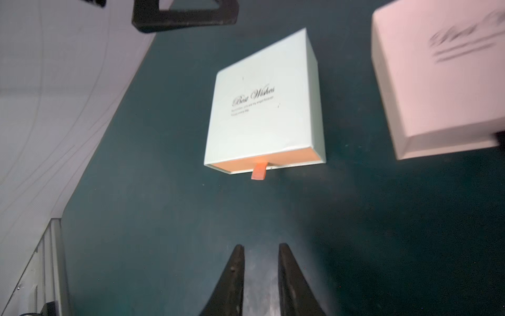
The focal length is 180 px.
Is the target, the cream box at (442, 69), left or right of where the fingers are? Right!
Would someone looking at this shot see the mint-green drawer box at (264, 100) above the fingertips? Yes.
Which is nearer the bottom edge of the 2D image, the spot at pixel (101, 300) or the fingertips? The spot at pixel (101, 300) is closer to the bottom edge than the fingertips.
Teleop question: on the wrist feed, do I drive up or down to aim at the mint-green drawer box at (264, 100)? Up, toward the mint-green drawer box at (264, 100).
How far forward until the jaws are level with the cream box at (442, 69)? About 31 mm, forward only.
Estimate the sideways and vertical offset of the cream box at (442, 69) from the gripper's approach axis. Shift 85 mm right and 85 mm up.
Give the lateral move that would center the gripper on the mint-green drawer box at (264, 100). Should be 3 mm right.
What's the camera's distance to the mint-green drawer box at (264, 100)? 135 mm or so.
